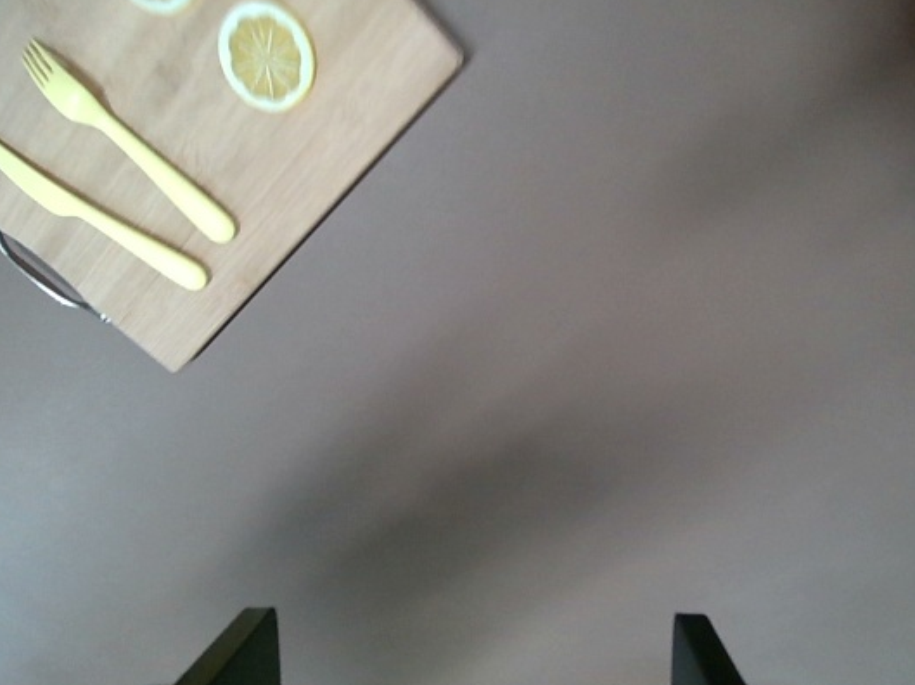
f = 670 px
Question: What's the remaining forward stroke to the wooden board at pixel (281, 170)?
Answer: 0.300 m

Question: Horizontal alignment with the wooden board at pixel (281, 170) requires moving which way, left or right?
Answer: left

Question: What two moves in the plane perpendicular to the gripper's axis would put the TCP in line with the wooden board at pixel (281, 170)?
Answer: left 0.148 m, up 0.166 m

